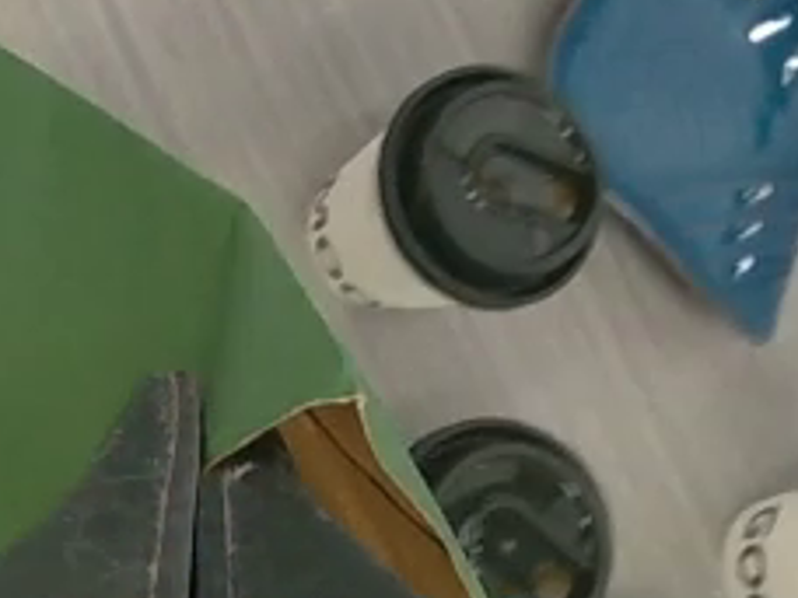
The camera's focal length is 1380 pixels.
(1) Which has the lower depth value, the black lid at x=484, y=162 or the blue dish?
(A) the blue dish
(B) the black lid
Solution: (B)
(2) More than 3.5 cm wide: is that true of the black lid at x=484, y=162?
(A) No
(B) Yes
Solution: (B)
